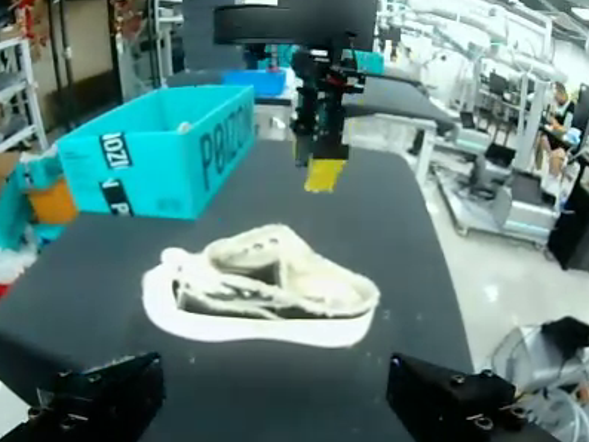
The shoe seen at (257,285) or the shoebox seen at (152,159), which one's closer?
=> The shoe
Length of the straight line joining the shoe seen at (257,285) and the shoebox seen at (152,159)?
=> 12.1 inches
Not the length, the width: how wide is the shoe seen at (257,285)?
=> 4.8 inches
